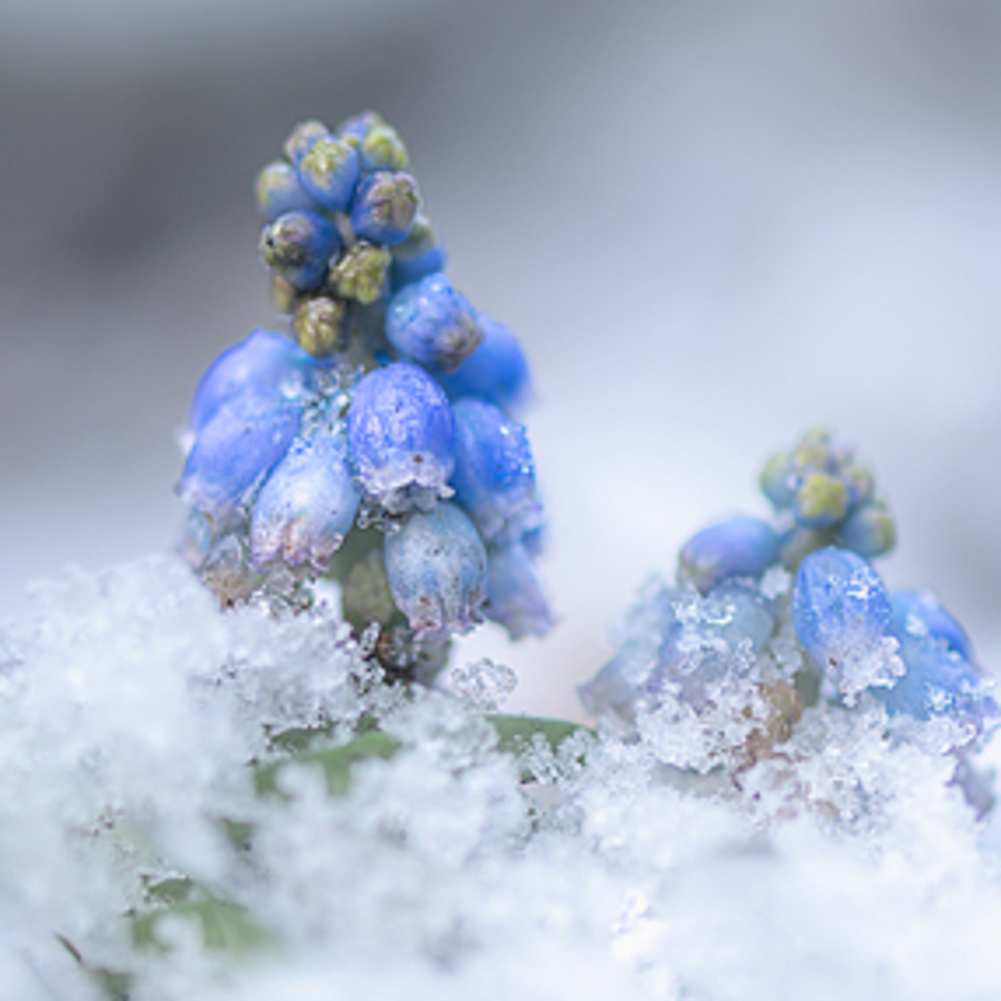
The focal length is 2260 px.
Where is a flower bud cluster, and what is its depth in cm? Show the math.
Location: (369, 414)
Endpoints: (320, 127), (411, 673)
Size in the image = √((411 − 320)² + (673 − 127)²) = 554 px
True size ≈ 2.3 cm
Distance from the camera = focal length × true size / size in the image = 2260 × 2.3 / 554 = 9.4 cm
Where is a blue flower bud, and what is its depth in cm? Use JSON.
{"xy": [400, 439], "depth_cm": 8.9}
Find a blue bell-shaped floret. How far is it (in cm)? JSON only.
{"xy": [845, 621], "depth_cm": 8.9}
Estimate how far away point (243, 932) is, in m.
0.074
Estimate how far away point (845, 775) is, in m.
0.086
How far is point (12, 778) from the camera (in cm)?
7.9
